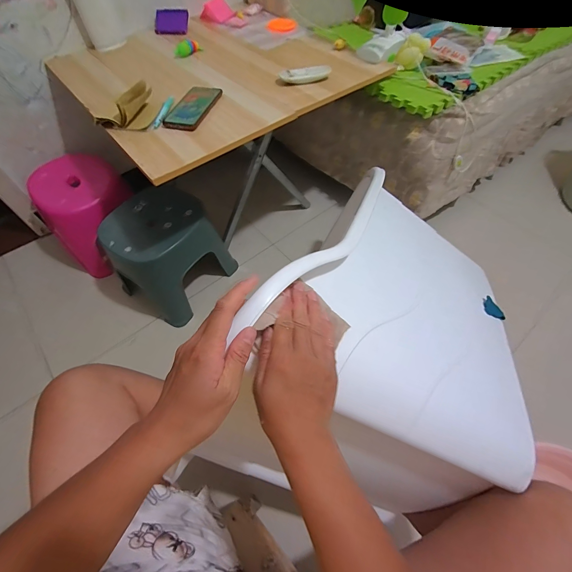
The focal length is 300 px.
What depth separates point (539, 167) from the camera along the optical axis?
1446 mm

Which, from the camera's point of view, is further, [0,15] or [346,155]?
[346,155]

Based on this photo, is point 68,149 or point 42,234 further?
point 42,234

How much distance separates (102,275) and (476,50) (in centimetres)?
147.3

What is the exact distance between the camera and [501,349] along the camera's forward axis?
47.8 centimetres

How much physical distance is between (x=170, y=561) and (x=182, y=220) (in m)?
0.716

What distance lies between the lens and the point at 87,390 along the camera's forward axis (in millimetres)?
470

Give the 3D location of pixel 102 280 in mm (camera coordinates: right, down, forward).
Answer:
(-636, -19, 1031)

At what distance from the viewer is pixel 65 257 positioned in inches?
41.39

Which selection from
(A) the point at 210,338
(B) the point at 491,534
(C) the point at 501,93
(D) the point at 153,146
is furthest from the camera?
(C) the point at 501,93

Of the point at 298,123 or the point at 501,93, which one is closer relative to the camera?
the point at 501,93

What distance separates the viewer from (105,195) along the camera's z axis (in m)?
0.912

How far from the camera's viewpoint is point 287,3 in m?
0.962

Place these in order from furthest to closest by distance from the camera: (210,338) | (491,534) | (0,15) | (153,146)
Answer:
(0,15), (153,146), (491,534), (210,338)

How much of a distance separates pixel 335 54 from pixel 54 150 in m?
0.953

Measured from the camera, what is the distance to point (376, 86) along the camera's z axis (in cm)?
85.5

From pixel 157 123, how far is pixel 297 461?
0.693 metres

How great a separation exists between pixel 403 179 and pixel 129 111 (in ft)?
2.545

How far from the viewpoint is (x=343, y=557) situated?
0.235 metres

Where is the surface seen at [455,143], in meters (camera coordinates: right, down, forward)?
(0.480, -0.403, 0.848)

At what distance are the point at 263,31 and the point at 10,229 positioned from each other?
119.5 cm

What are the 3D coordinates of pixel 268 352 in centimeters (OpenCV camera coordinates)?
(-1.7, 6.5, 29.1)

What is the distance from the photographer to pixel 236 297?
0.262 meters
